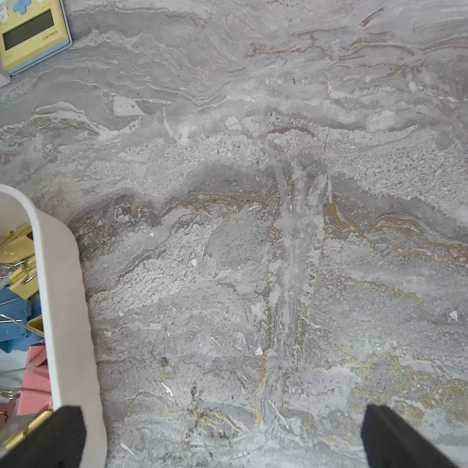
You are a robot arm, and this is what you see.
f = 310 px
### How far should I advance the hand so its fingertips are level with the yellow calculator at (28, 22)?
33.0 centimetres

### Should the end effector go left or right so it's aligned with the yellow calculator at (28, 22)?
left

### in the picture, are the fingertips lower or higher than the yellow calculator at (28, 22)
lower

